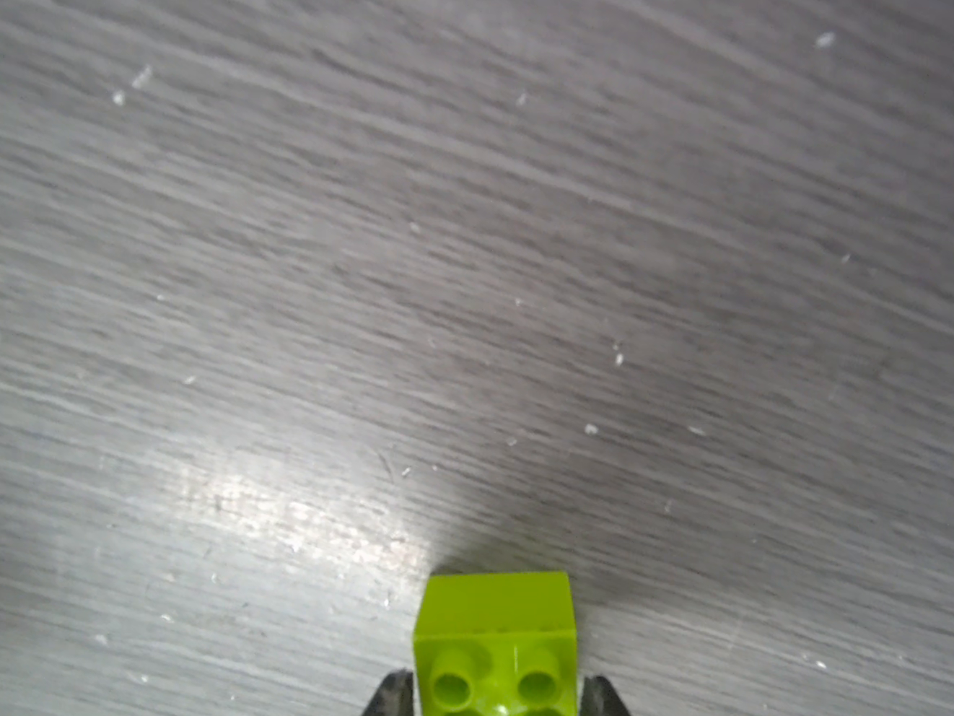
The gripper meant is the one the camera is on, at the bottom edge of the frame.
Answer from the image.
Input: State the gripper-frame displacement from the fingertips to the small lime-green square brick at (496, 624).
Output: To get to the small lime-green square brick: 0.010 metres left, 0.012 metres up and 0.006 metres forward.
